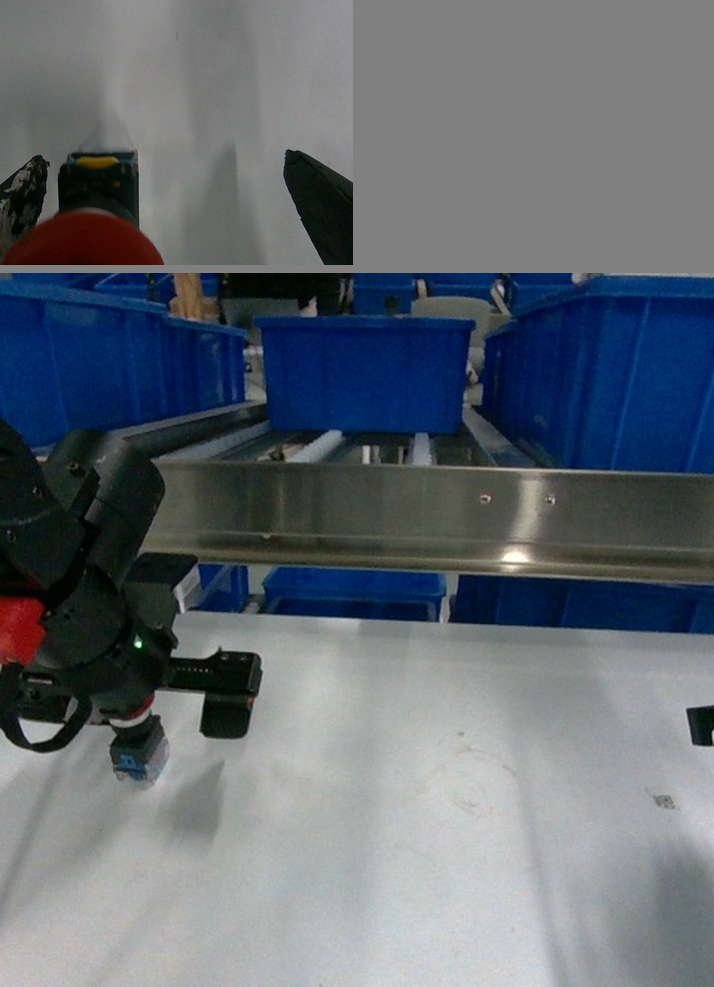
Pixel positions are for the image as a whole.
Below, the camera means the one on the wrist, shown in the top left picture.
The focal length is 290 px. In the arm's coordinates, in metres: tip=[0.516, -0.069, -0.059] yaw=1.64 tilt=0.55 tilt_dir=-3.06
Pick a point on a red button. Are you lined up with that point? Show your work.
Red button: at (84, 239)
Where the gripper would land: (165, 154)
Offset right in the image: about -0.020 m
Offset up in the image: about -0.006 m
Image right, in the arm's axes = (cos(yaw), sin(yaw)) = (cos(1.64), sin(1.64)) = (-0.069, 0.998)
Image up, in the arm's axes = (-sin(yaw), cos(yaw)) = (-0.998, -0.069)
Move = offset right * image right + offset up * image up = -0.020 * (-0.069, 0.998) + (-0.006) * (-0.998, -0.069) = (0.007, -0.020) m
Target = tip + move = (0.516, -0.069) + (0.007, -0.020) = (0.523, -0.089) m
Distance to move = sqrt(0.007^2 + (-0.020)^2) = 0.021 m
Lined up (within 0.02 m)? 0.021 >= 0.02, so no
